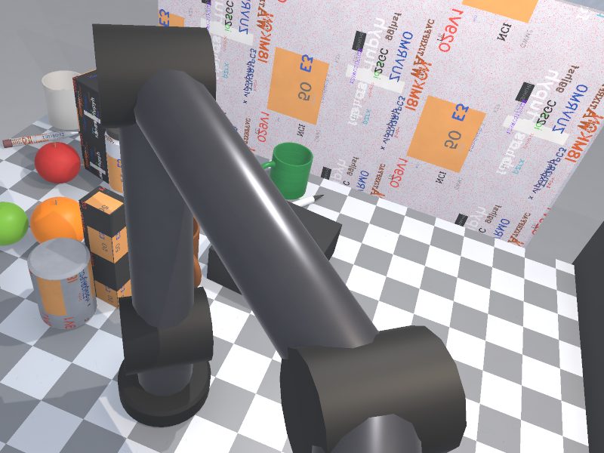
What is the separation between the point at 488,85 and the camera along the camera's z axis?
122.2cm

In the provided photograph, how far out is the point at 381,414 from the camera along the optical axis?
12.29 inches

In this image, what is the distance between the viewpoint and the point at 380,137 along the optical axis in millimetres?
1393

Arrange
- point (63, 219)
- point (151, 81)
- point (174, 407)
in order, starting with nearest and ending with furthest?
point (151, 81)
point (174, 407)
point (63, 219)

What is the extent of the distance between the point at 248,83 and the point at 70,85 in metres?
0.48

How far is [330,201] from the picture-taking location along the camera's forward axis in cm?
103.6

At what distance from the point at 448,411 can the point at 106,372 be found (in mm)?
511

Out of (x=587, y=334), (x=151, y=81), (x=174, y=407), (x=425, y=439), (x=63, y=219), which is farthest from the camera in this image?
(x=587, y=334)

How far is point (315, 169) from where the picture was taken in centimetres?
152.1

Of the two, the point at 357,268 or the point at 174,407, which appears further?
the point at 357,268

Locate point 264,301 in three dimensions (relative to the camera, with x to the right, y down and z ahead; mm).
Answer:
(-25, 51, 364)

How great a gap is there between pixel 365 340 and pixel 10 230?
0.65m

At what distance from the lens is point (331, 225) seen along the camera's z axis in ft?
2.89

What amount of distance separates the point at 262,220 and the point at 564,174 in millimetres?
1135

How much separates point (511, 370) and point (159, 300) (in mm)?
551

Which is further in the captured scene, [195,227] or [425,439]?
[195,227]

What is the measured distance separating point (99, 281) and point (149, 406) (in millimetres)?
206

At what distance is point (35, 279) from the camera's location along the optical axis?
66.7 centimetres

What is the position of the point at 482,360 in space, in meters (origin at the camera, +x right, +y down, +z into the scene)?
(0.275, 0.204, 0.816)

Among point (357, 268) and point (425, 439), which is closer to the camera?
point (425, 439)

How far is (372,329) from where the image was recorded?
35.7 cm

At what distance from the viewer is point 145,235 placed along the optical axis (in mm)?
515

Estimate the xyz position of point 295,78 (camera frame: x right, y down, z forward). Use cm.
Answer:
(-1.6, -37.8, 137.0)
